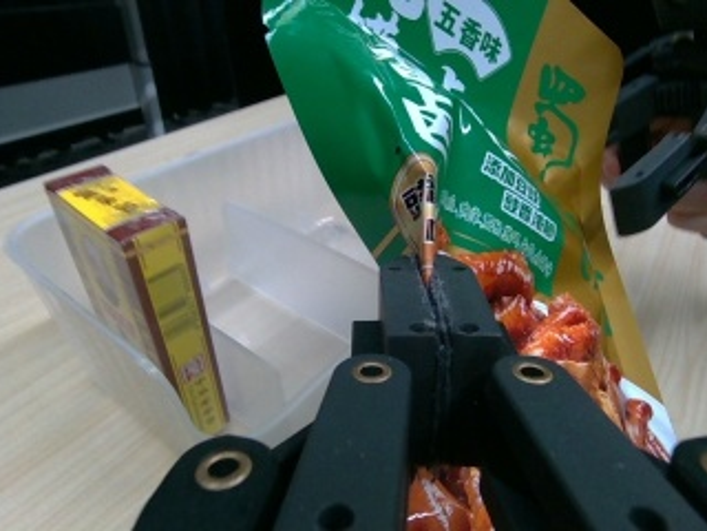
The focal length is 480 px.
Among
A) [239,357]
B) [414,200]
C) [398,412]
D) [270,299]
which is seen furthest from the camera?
[270,299]

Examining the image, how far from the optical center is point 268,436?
19.0cm

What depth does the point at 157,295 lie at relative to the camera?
0.178 metres

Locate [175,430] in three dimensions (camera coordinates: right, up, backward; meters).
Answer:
(-0.073, -0.068, -0.201)

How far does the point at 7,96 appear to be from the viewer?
1.534 m

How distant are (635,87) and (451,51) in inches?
5.71

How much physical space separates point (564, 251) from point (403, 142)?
0.076 meters

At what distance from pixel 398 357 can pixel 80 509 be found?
207 millimetres

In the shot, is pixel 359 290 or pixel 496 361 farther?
pixel 359 290

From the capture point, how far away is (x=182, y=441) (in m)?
0.206

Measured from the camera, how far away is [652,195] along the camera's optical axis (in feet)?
0.559

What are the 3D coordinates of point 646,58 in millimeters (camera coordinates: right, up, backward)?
(146, 103, -229)

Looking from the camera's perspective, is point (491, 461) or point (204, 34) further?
point (204, 34)

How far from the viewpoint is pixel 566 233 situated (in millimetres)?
150

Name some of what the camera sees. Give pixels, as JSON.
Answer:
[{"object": "clear plastic tray", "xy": [113, 357]}]

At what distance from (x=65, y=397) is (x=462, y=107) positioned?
251mm

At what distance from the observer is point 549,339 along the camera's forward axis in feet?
0.375

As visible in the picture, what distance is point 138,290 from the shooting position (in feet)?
0.563
